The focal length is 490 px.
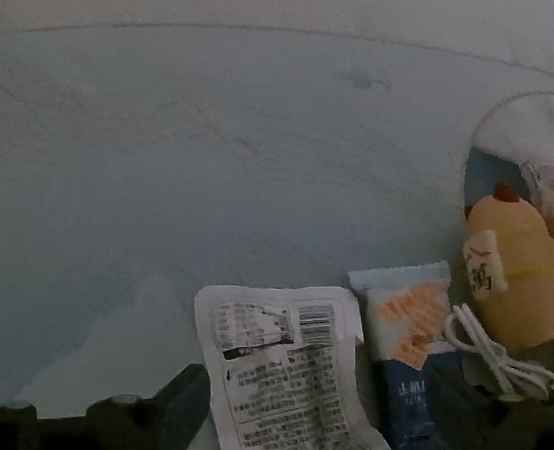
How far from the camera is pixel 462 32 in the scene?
0.34 meters

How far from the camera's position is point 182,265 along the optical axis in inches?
8.82

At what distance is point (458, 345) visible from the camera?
20.3 centimetres

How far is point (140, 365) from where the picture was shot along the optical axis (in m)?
0.20

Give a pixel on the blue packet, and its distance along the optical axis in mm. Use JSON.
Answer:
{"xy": [417, 344], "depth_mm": 203}

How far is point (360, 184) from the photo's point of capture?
0.841 feet

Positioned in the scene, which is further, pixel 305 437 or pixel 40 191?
pixel 40 191

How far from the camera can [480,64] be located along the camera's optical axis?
31.9cm

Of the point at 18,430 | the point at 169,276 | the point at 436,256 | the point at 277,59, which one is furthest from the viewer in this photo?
the point at 277,59

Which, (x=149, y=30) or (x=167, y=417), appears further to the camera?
(x=149, y=30)

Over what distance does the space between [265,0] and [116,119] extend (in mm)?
138

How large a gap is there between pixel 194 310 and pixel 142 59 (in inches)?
6.20

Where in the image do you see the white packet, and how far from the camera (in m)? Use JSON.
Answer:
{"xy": [291, 390], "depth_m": 0.200}

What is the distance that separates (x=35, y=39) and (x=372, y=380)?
11.22 inches

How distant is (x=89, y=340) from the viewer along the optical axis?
20.2cm

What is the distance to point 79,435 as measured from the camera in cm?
8.4

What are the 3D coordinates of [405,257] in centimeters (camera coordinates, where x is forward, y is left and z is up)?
(24.1, -6.4, -1.6)

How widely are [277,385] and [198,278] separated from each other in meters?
0.06

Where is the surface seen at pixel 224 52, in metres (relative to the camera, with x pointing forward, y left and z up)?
(0.288, 0.033, 0.105)
